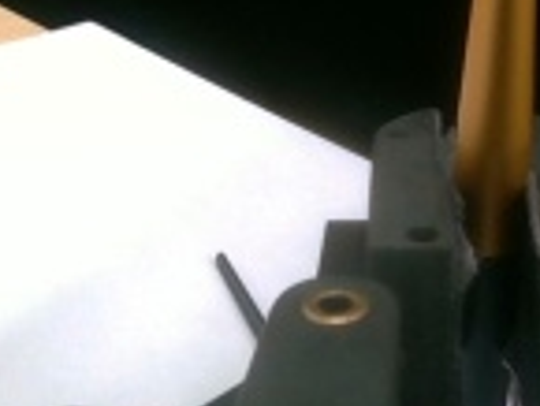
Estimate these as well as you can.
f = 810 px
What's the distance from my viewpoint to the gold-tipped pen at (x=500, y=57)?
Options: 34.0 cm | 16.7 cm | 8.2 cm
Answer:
8.2 cm
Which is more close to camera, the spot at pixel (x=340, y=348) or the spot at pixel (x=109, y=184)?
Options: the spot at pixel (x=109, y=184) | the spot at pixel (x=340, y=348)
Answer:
the spot at pixel (x=340, y=348)
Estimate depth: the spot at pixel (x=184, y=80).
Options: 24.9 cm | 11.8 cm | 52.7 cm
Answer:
52.7 cm
